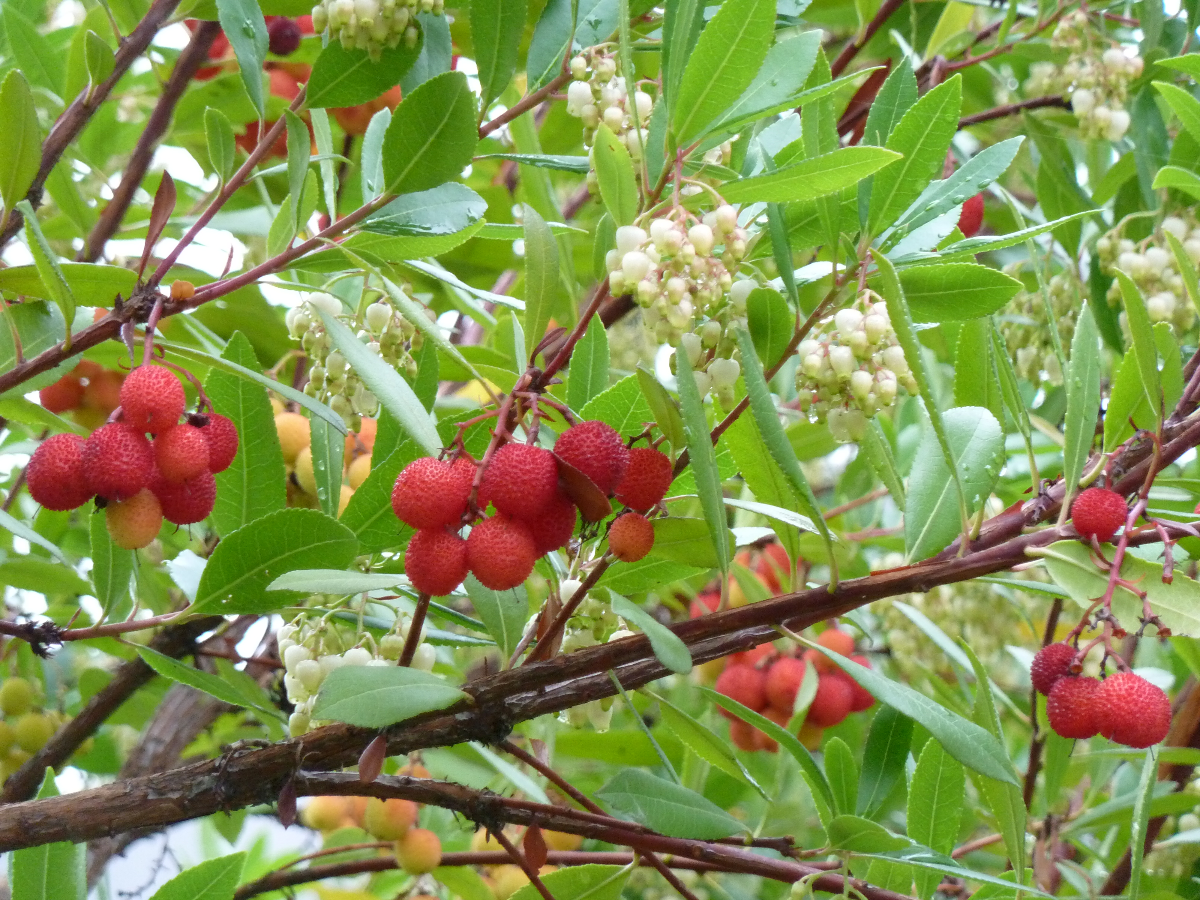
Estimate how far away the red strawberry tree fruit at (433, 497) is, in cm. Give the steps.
Edges: (392, 492), (470, 492)
Real size ≈ 2.1 cm
Size in the image = 470 - 392 = 78 px
Focal length ≈ 8950 px
Distance = focal length · real size / size in the image = 8950 · 2.1 / 78 = 241.0 cm
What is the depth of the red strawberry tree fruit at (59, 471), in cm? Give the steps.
Edges: (59, 433), (59, 510)
Real size ≈ 2.2 cm
Size in the image = 510 - 433 = 77 px
Distance = focal length · real size / size in the image = 8950 · 2.2 / 77 = 255.7 cm
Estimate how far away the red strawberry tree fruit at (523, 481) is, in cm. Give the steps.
Edges: (487, 468), (555, 493)
Real size ≈ 1.9 cm
Size in the image = √((555 - 487)² + (493 - 468)²) = 72 px
Distance = focal length · real size / size in the image = 8950 · 1.9 / 72 = 236.2 cm
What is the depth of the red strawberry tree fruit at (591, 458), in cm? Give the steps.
Edges: (561, 433), (620, 483)
Real size ≈ 2.2 cm
Size in the image = √((620 - 561)² + (483 - 433)²) = 77 px
Distance = focal length · real size / size in the image = 8950 · 2.2 / 77 = 255.7 cm
